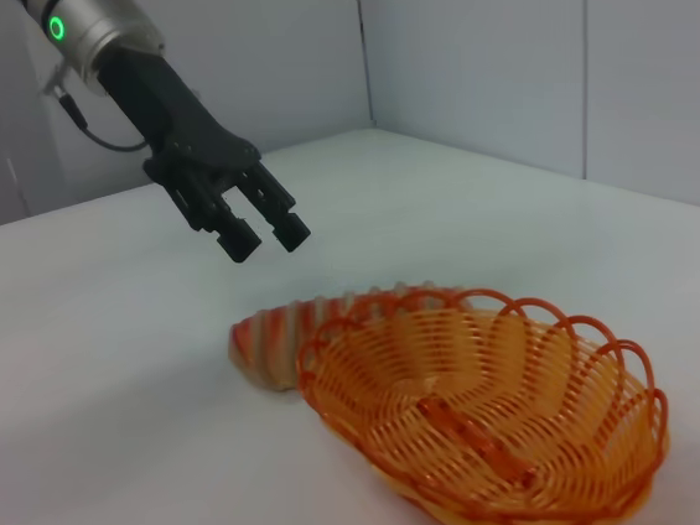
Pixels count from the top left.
### Looking at this photo, is point column 642, row 518 farther from the camera than point column 224, row 66? Write 1 for yes and 0 for no.
0

### closer to camera: the bread @ column 276, row 339 or the basket @ column 481, row 421? Reply in plain English.
Pretty sure it's the basket.

### Please tell me the depth of point column 262, row 230 as seen from the camera. Reply in plain English.
702 millimetres, roughly.

